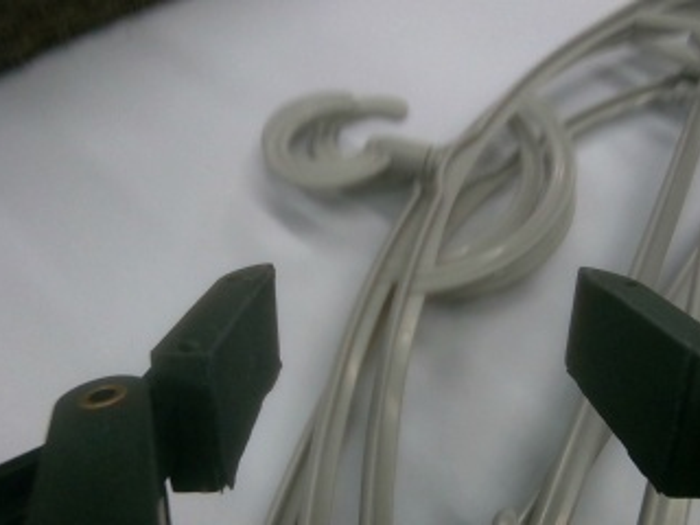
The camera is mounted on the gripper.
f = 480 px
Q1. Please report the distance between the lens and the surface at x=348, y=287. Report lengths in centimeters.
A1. approximately 20.1 cm

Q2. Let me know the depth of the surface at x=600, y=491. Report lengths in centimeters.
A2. approximately 15.8 cm

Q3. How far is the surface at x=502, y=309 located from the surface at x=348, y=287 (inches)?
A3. approximately 2.5 in

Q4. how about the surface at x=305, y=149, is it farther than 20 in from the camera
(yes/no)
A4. no

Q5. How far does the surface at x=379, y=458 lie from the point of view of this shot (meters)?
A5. approximately 0.162 m

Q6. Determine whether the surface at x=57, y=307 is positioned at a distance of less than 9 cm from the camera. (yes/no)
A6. no

